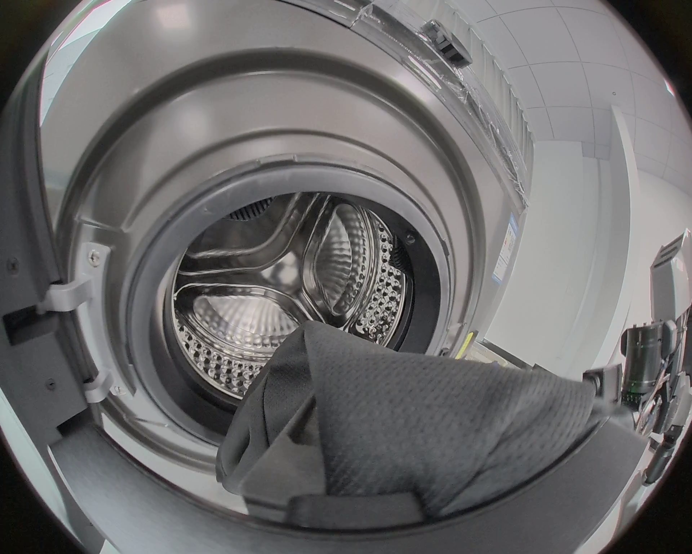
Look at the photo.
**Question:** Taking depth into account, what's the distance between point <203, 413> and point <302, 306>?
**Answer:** 32.5 centimetres

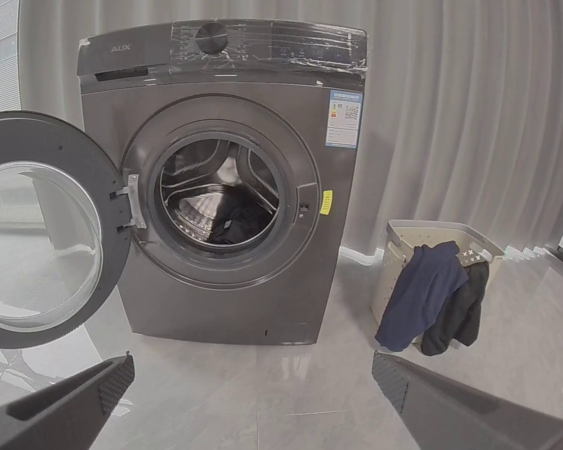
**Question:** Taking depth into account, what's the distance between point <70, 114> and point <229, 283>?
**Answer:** 101.7 centimetres

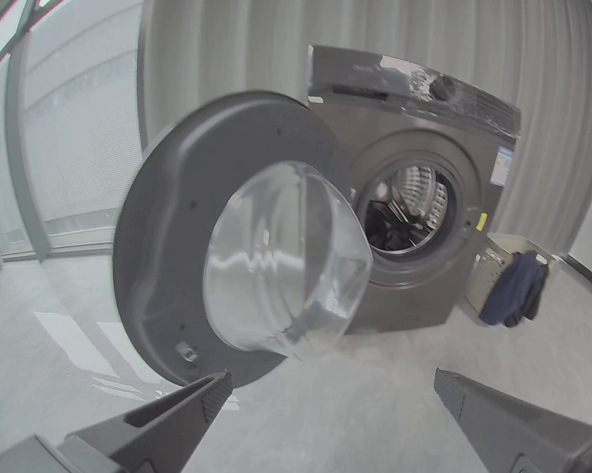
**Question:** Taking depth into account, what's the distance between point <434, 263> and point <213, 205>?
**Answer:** 65.6 centimetres

